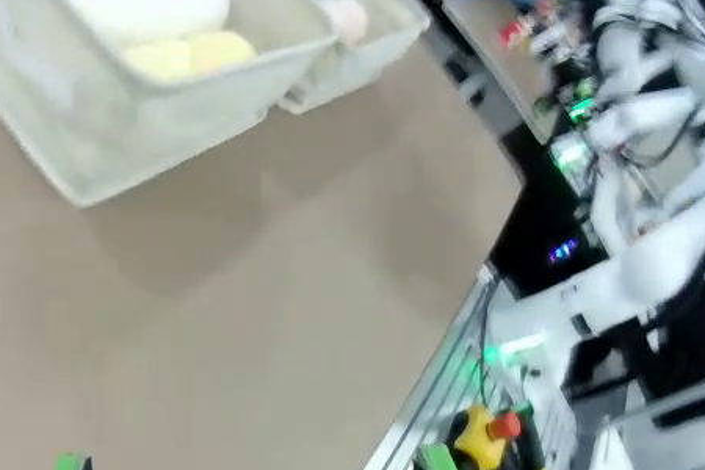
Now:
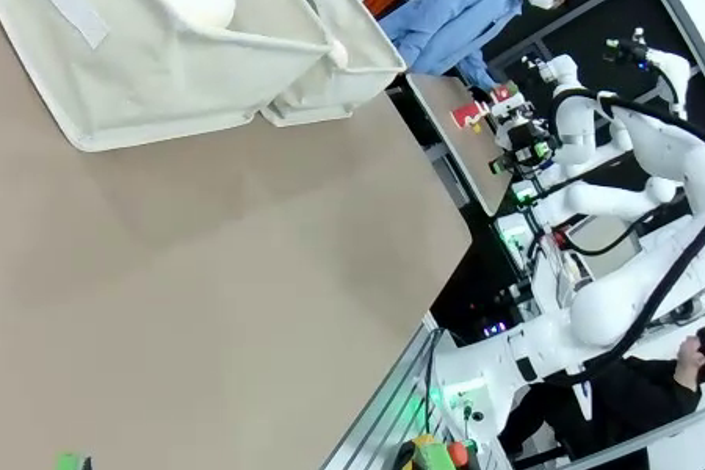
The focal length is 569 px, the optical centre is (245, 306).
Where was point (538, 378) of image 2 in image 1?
[593, 333]
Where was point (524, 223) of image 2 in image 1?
[578, 146]
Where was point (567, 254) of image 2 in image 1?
[626, 172]
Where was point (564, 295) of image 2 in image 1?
[625, 218]
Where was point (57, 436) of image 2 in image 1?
out of view
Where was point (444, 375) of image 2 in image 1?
[499, 332]
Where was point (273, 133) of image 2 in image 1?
[292, 122]
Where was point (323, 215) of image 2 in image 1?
[351, 206]
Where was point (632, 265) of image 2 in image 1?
[684, 211]
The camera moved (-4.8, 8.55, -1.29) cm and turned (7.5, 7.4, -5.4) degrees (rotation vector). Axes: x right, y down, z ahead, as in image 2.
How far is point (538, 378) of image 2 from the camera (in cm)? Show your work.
Match in image 1: (593, 333)
Lens distortion: too large to triangulate
Depth by eye ≈ 93.6 cm
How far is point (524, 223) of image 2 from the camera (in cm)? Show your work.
Match in image 1: (578, 146)
Lens distortion: too large to triangulate
Depth by eye ≈ 192.7 cm
